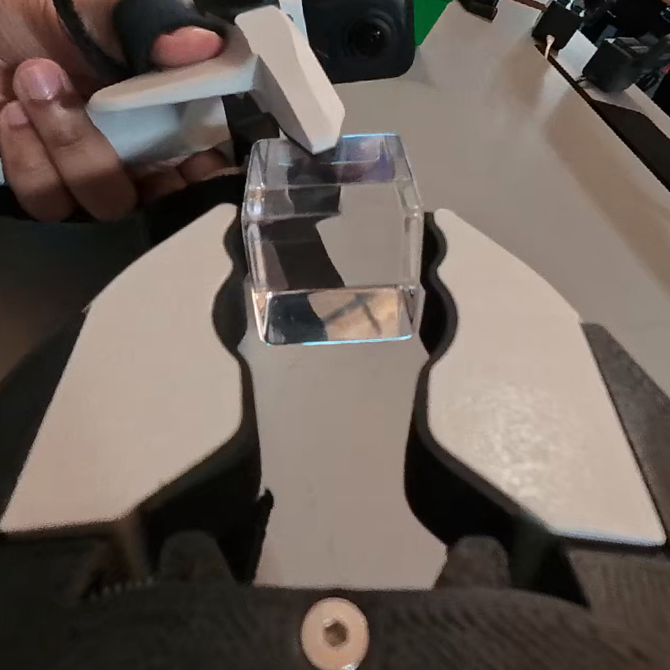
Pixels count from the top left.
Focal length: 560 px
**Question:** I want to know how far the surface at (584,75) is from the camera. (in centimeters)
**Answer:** The depth is 66.6 cm.

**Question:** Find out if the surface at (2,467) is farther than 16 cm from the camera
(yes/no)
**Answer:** No.

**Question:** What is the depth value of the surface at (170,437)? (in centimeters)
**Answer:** Approximately 7.6 cm.

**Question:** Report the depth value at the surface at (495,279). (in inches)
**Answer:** It's 4.0 in away.

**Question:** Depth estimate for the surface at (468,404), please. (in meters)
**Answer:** About 0.081 m from the camera.

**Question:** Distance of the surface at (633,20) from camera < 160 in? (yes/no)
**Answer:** Yes.

